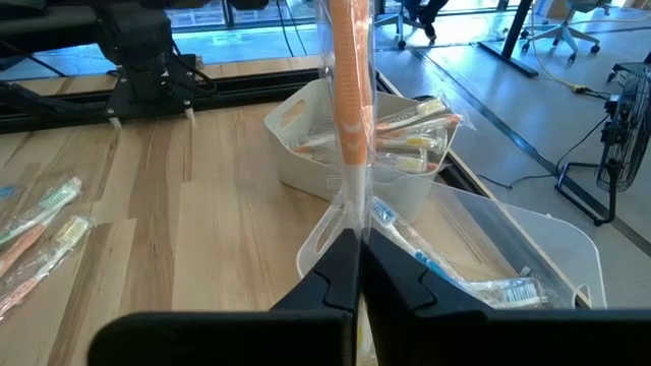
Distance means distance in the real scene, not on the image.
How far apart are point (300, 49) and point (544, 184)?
2075 mm

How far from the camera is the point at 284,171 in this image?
38.4 cm

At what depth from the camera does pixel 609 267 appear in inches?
51.99

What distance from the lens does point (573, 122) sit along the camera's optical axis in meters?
2.16

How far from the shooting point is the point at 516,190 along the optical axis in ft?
5.43

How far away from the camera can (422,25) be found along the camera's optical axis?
3081 mm

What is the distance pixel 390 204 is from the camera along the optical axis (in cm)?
31.7

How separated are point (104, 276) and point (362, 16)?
0.33 metres

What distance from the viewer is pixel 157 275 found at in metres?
0.31

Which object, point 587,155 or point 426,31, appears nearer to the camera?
point 587,155

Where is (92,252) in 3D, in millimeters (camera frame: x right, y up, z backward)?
(-238, -69, -324)

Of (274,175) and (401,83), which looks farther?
(401,83)

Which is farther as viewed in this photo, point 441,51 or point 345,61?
point 441,51

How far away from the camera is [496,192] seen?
1.64m

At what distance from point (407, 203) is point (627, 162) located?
1506mm

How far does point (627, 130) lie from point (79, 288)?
1.86 metres

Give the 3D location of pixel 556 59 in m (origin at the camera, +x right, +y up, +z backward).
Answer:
(2.012, 1.110, -2.936)

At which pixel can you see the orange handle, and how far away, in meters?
[352,102], 0.099 meters

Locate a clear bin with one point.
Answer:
(549, 244)
